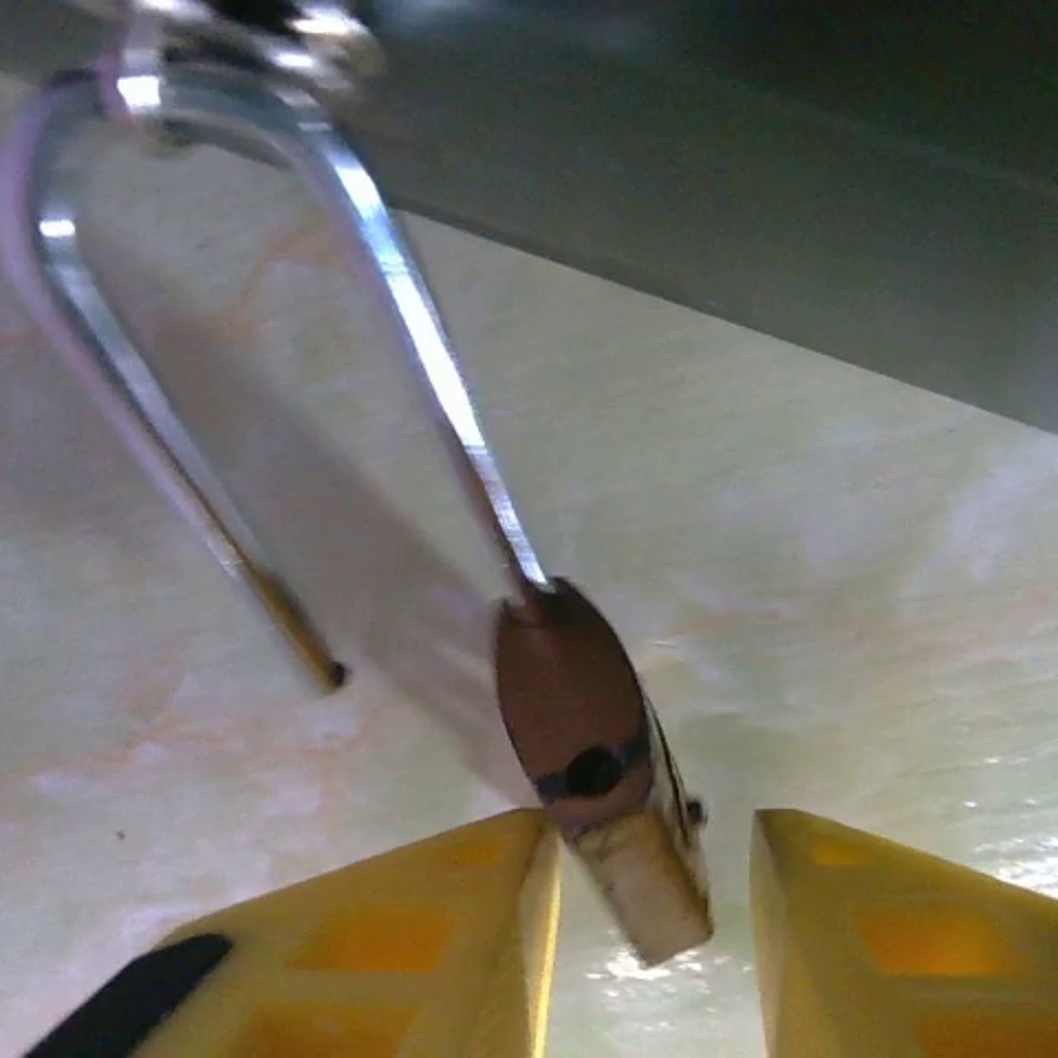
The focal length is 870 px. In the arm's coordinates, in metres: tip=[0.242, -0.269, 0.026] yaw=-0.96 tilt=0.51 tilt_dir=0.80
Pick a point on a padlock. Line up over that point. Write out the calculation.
Padlock: pixel (589, 761)
Spot straight below the gripper: (653, 799)
Gap right in the image ~ -0.005 m
Gap up in the image ~ 0.006 m
Image right, in the arm's axes = (cos(yaw), sin(yaw)) = (cos(-0.96), sin(-0.96)) = (0.574, -0.819)
Image up, in the arm's axes = (-sin(yaw), cos(yaw)) = (0.819, 0.574)
Move = gap right * image right + gap up * image up = -0.005 * (0.574, -0.819) + 0.006 * (0.819, 0.574) = (0.002, 0.008) m
New position = tip + move = (0.242, -0.269) + (0.002, 0.008) = (0.244, -0.261) m
Length of the move = sqrt(0.002**2 + 0.008**2) = 0.008 m
Lined up before moving (within 0.02 m)? 0.008 < 0.02, so yes
